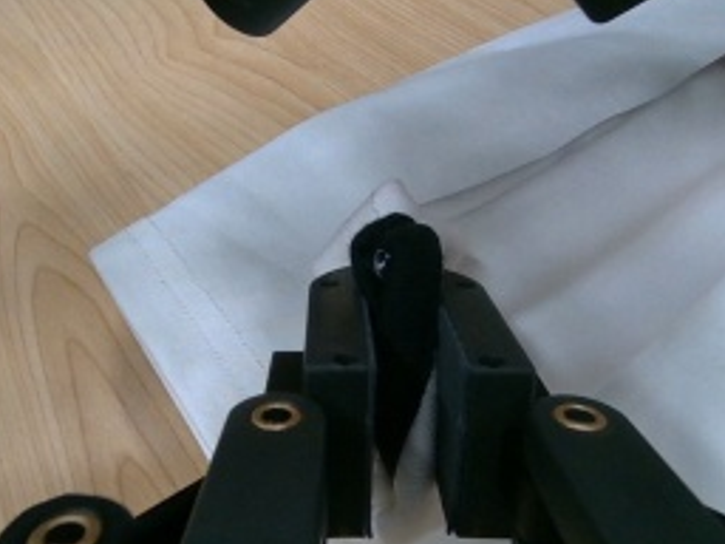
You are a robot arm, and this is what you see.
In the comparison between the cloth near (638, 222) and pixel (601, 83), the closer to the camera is the cloth near (638, 222).
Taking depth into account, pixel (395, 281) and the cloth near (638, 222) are 8.4cm apart.
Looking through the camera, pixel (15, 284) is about 21.7cm away.
